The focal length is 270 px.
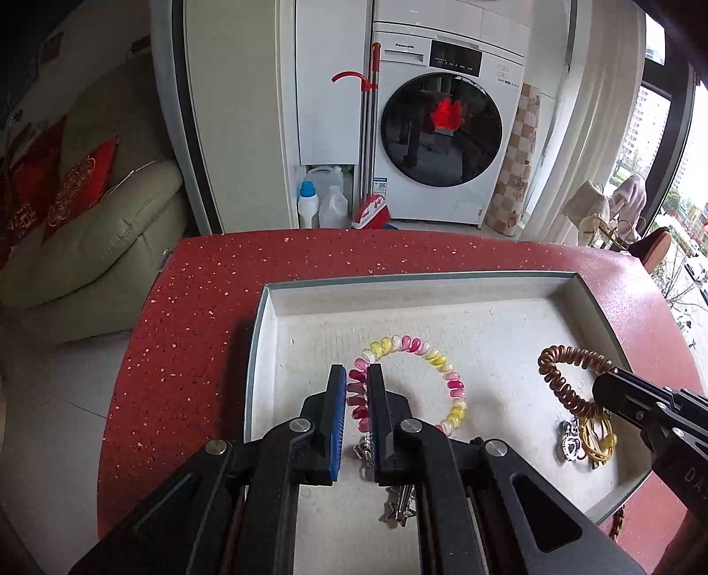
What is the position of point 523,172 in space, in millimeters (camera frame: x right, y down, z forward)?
(777, -610, 999)

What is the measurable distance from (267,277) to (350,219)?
80.6 centimetres

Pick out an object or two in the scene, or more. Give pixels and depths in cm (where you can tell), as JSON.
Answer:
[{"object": "red broom", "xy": [370, 133], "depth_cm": 72.9}, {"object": "washing machine", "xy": [447, 128], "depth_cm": 84.6}, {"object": "pink-and-yellow coil bracelet", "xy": [436, 358]}, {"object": "heart pendant", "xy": [572, 445], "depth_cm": 13.2}, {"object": "shallow white tray", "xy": [487, 288], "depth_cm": 20.8}, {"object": "beige sofa", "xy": [102, 221]}]

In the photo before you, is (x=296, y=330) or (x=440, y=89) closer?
(x=296, y=330)

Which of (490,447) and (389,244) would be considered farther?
(389,244)

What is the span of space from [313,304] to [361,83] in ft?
2.388

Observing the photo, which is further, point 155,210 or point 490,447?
point 155,210

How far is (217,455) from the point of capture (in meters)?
0.062

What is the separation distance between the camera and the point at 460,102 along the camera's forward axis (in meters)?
0.754

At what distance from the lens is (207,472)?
5.5 centimetres

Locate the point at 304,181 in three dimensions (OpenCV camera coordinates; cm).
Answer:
(-20.9, -48.3, 100.1)

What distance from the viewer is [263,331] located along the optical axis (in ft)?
0.564

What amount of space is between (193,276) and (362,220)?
28.54 inches

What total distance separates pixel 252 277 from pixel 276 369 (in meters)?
0.101

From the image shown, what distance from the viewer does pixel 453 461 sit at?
62 mm

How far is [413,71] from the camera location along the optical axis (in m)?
0.675

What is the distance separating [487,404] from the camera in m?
0.164

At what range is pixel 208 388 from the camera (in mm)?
170
